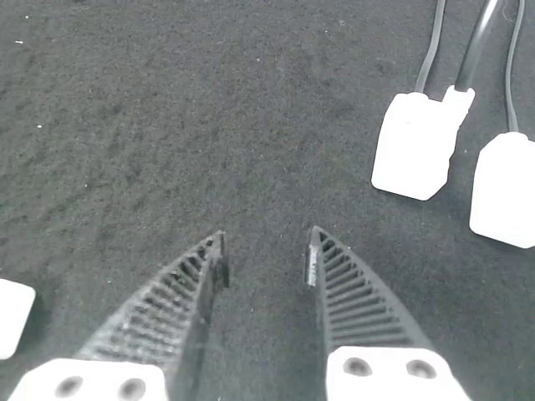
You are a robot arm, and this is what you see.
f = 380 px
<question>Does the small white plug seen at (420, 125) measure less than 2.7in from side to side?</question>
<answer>Yes</answer>
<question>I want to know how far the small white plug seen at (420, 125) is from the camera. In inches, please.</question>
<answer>6.8</answer>
